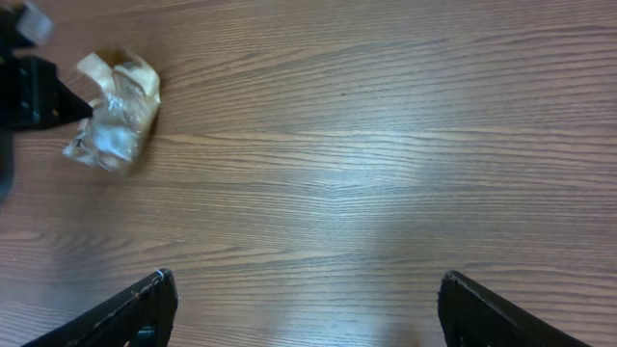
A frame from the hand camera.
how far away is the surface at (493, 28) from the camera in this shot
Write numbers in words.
Fifteen inches
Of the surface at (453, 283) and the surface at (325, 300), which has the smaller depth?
The surface at (453, 283)
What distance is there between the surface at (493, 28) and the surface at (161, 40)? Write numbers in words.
Nineteen inches
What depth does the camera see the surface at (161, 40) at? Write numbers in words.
Twenty inches
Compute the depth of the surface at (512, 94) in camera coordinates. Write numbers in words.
Fifteen inches
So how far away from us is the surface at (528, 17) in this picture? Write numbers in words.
Fifteen inches
